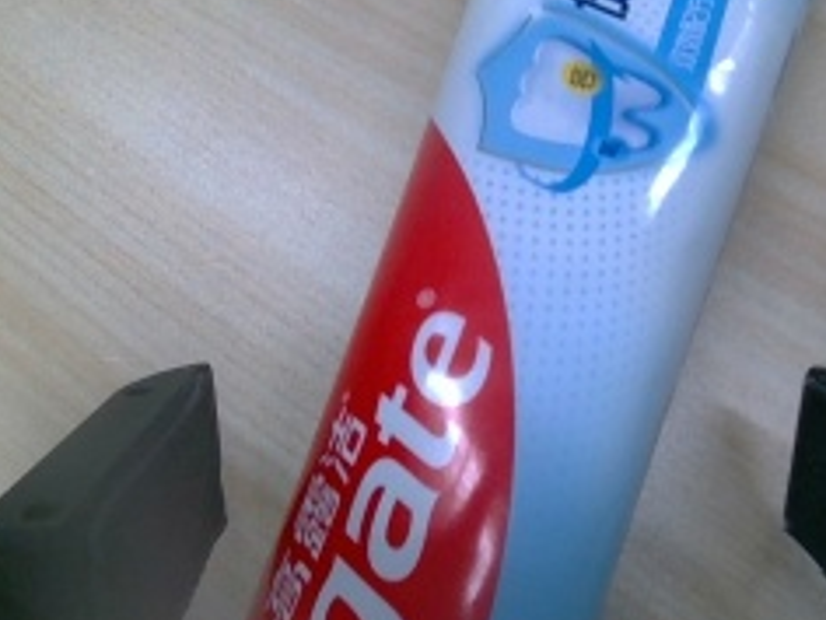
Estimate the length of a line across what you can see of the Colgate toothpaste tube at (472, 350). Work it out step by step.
Physical size ≈ 4.0 cm
Edge pixels: (364, 311), (663, 419)
Apparent size = √((663 - 364)² + (419 - 311)²) = 318 px
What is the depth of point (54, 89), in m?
0.131
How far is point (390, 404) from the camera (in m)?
0.087
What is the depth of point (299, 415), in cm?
11.7
